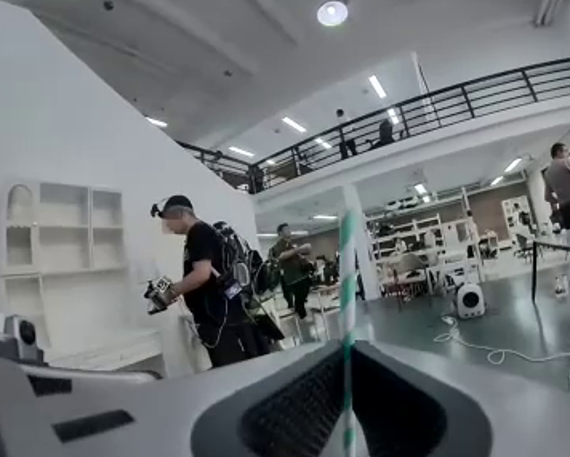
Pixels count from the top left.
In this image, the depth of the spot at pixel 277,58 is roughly 225.9 in.
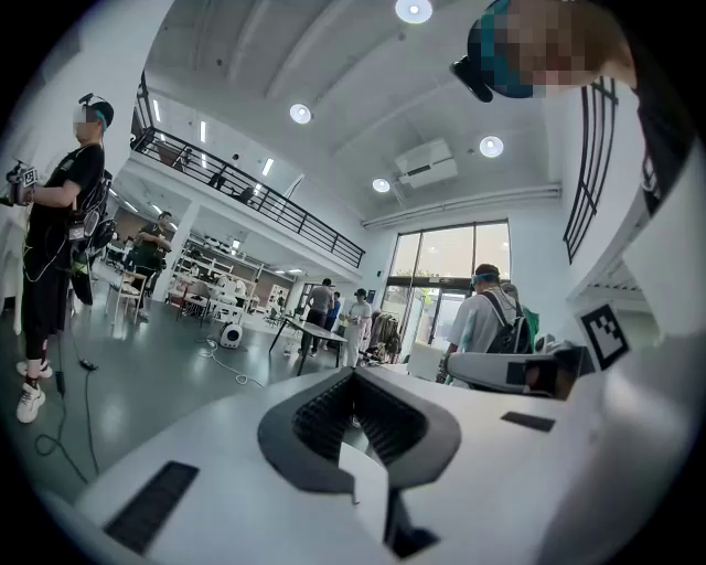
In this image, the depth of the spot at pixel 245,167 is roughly 205.2 in.
